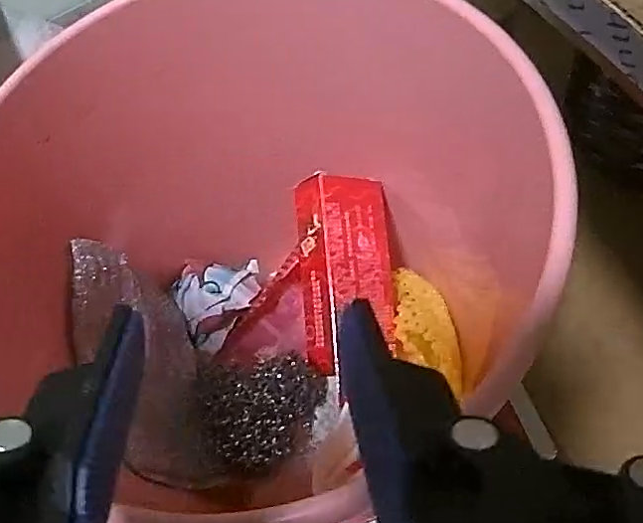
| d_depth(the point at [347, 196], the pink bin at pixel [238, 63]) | 2 in |
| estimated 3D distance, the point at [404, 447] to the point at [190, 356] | 10 in |
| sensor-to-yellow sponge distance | 13 in |
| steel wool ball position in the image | [258, 413] |
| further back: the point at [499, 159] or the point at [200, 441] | The point at [200, 441] |
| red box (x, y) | [345, 267] |
